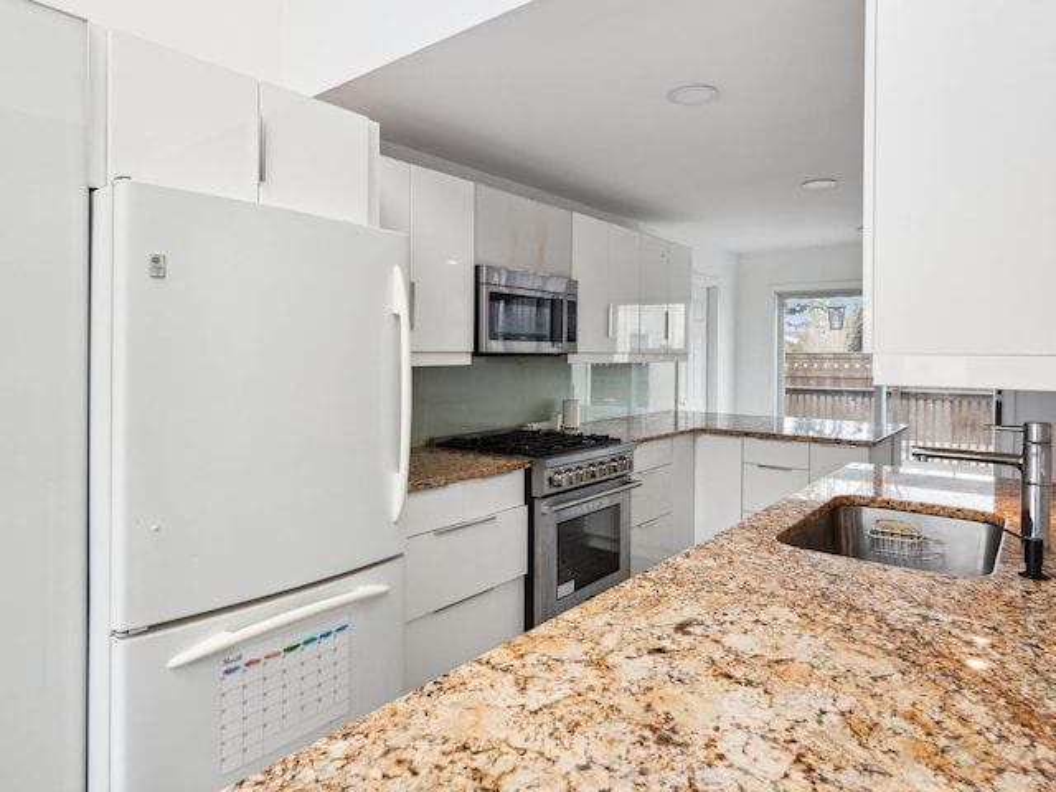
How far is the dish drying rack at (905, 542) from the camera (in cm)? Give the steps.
Opposite edges: (869, 538), (942, 545)
True size ~ 20.3 cm
Apparent size = sqrt((942 - 869)**2 + (545 - 538)**2) = 73 px
Focal length ~ 660 px
Depth = focal length * true size / apparent size = 660 * 20.3 / 73 = 183.5 cm
